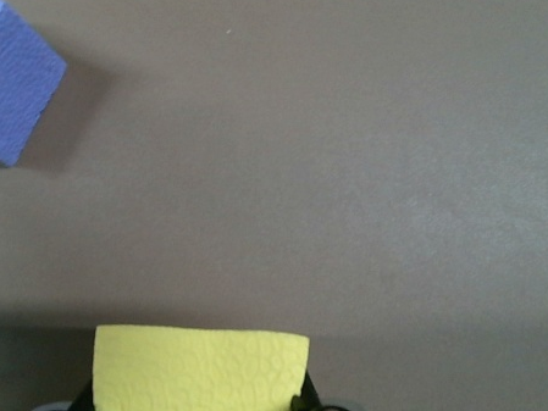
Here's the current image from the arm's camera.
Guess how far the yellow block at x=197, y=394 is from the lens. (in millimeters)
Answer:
Approximately 123 millimeters
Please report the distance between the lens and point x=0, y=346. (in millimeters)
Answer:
Approximately 214 millimeters
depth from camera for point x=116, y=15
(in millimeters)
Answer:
Approximately 236 millimeters
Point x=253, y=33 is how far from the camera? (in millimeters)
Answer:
Approximately 236 millimeters
